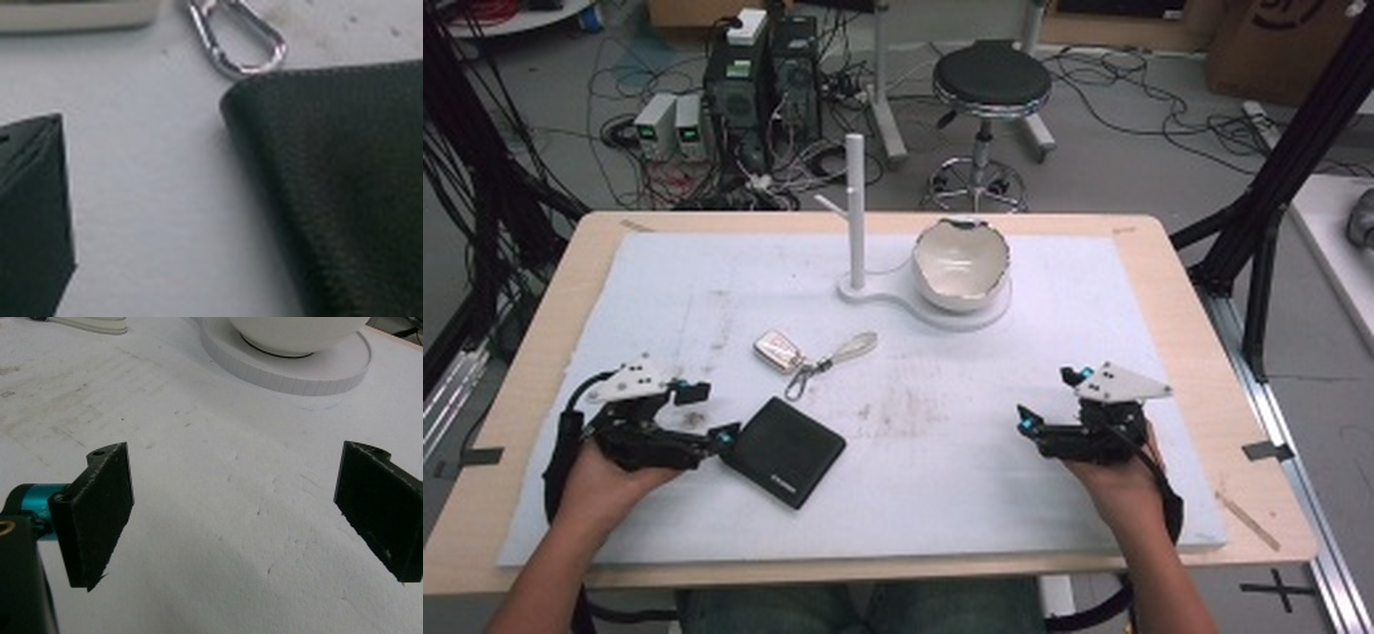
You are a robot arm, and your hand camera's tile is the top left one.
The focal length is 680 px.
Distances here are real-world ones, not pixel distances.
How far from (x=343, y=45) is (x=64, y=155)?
0.126 m

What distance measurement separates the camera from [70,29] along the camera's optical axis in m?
0.199

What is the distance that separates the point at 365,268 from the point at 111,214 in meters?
0.060

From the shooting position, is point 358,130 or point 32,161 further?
point 358,130

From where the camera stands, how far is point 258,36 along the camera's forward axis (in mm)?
208

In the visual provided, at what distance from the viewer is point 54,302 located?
98 mm

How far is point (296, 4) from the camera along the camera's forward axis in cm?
21.9

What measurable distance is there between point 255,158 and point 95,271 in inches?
1.80

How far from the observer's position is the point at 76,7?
0.192 m

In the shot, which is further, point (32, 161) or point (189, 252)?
point (189, 252)

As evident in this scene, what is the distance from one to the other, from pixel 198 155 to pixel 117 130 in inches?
0.88

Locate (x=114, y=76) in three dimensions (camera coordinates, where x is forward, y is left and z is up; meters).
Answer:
(0.191, 0.027, 0.023)

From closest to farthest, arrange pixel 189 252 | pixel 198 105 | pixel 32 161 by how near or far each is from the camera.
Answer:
1. pixel 32 161
2. pixel 189 252
3. pixel 198 105

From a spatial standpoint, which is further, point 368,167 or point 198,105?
point 198,105

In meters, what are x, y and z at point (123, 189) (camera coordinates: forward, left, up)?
(0.167, 0.021, -0.008)

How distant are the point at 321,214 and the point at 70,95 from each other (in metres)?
0.076

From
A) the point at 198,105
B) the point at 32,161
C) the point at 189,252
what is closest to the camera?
the point at 32,161

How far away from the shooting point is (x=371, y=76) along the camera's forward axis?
0.180 meters

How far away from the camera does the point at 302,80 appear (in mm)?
178

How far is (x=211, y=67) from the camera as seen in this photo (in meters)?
0.196

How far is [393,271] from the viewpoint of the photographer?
0.143 metres

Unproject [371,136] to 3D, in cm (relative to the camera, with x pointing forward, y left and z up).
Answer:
(16.7, -4.0, 0.5)

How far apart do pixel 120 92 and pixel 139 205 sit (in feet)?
0.123
